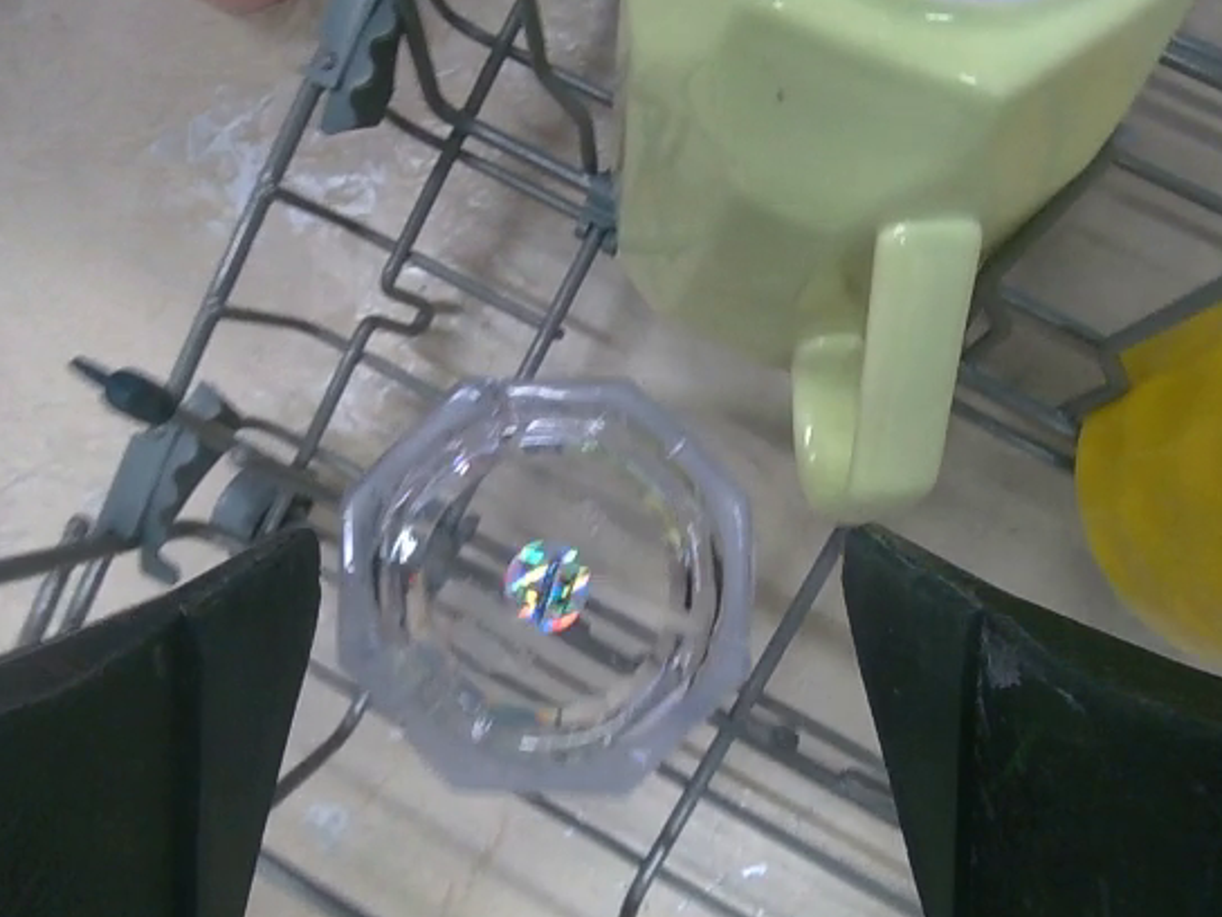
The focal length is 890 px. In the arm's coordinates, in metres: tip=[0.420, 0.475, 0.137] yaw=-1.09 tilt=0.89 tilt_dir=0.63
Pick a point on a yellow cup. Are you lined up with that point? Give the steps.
Yellow cup: pixel (1198, 484)
Going straight down, the gripper lands at: (578, 543)
Offset right in the image ≈ 0.108 m
Offset up in the image ≈ 0.009 m
Image right, in the arm's axes = (cos(yaw), sin(yaw)) = (cos(-1.09), sin(-1.09)) = (0.462, -0.887)
Image up, in the arm's axes = (-sin(yaw), cos(yaw)) = (0.887, 0.462)
Move = offset right * image right + offset up * image up = 0.108 * (0.462, -0.887) + 0.009 * (0.887, 0.462) = (0.058, -0.092) m
New position = tip + move = (0.420, 0.475) + (0.058, -0.092) = (0.478, 0.383) m
Length of the move = sqrt(0.058^2 + (-0.092)^2) = 0.109 m
Lined up (within 0.02 m)? 0.109 >= 0.02, so no
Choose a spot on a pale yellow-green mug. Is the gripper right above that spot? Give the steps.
Pale yellow-green mug: pixel (883, 100)
Going straight down, the gripper lands at: (578, 543)
Offset right in the image ≈ 0.044 m
Offset up in the image ≈ 0.059 m
Image right, in the arm's axes = (cos(yaw), sin(yaw)) = (cos(-1.09), sin(-1.09)) = (0.462, -0.887)
Image up, in the arm's axes = (-sin(yaw), cos(yaw)) = (0.887, 0.462)
Move = offset right * image right + offset up * image up = 0.044 * (0.462, -0.887) + 0.059 * (0.887, 0.462) = (0.073, -0.012) m
New position = tip + move = (0.420, 0.475) + (0.073, -0.012) = (0.493, 0.463) m
Length of the move = sqrt(0.073^2 + (-0.012)^2) = 0.074 m
Lined up (within 0.02 m)? 0.074 >= 0.02, so no
